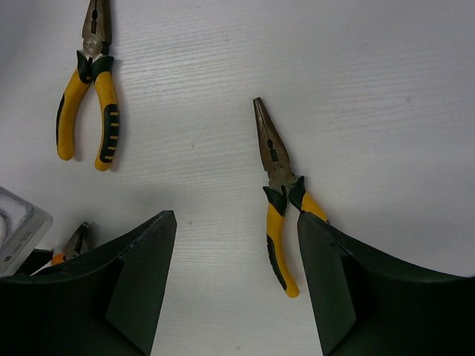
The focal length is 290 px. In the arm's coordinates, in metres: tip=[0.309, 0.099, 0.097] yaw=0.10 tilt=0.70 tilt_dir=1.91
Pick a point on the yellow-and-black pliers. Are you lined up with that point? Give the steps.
Yellow-and-black pliers: at (94, 61)
Going straight down, the gripper lands at: (259, 181)
Gap right in the image: about -0.135 m
Gap up in the image: about 0.100 m
Image right, in the arm's axes = (cos(yaw), sin(yaw)) = (cos(0.10), sin(0.10)) = (0.995, 0.100)
Image up, in the arm's axes = (-sin(yaw), cos(yaw)) = (-0.100, 0.995)
Move = gap right * image right + gap up * image up = -0.135 * (0.995, 0.100) + 0.100 * (-0.100, 0.995) = (-0.144, 0.086) m
Target = tip + move = (0.309, 0.099) + (-0.144, 0.086) = (0.165, 0.185) m
Length of the move = sqrt((-0.144)^2 + 0.086^2) = 0.168 m
Lined up (within 0.02 m)? 0.168 >= 0.02, so no
